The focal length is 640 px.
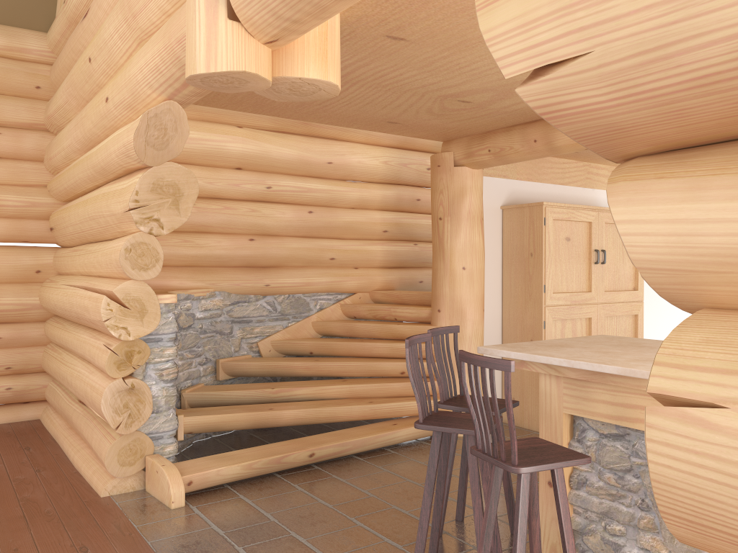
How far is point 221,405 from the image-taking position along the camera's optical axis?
19.9ft

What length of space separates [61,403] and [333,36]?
199 inches

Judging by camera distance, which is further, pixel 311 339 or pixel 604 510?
pixel 311 339

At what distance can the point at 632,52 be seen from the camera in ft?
3.79

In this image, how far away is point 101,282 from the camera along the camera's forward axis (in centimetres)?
519

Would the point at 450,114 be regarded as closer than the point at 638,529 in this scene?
No

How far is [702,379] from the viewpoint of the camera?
3.53 ft

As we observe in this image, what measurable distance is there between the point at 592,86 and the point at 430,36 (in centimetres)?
261

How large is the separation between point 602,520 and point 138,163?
3.65m

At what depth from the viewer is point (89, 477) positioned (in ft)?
16.7

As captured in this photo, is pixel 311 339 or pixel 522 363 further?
pixel 311 339

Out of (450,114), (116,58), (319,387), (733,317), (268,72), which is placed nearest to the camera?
(733,317)

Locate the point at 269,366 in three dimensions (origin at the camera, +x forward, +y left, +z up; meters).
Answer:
(6.50, 1.01, -0.92)

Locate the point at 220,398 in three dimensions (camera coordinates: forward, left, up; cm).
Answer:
(598, 139, -114)

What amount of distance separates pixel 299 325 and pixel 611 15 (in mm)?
6170

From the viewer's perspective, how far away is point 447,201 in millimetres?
6585

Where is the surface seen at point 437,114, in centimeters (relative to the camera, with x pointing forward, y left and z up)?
(548, -59, 139)

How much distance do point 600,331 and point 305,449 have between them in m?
3.72

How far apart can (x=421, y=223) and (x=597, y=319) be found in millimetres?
2359

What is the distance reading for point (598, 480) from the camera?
331 centimetres

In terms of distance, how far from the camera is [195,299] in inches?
246

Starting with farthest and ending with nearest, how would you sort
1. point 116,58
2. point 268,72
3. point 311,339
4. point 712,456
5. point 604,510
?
point 311,339 > point 116,58 > point 604,510 > point 268,72 > point 712,456

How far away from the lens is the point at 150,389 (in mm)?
5006
